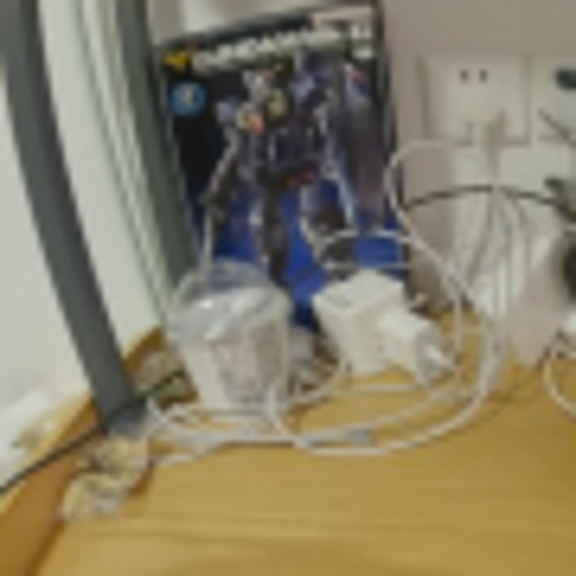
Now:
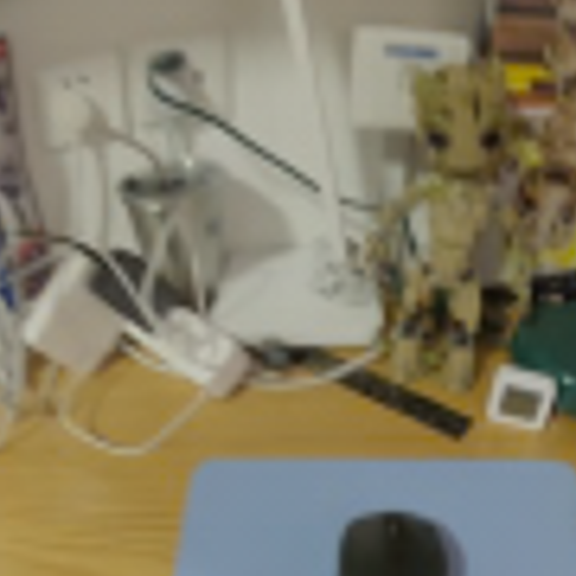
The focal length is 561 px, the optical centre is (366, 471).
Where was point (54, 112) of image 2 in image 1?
[449, 101]
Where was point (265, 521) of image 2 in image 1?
out of view
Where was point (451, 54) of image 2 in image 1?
out of view
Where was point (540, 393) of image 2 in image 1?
out of view
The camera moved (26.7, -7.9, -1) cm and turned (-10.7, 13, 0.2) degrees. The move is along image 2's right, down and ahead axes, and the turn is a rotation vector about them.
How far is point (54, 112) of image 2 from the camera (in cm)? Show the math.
Match in image 1: (449, 101)
Lens distortion: too large to triangulate
Depth ≈ 36.9 cm
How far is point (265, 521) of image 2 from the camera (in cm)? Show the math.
Match in image 1: out of view, so can't triangulate
Depth ≈ 34.4 cm
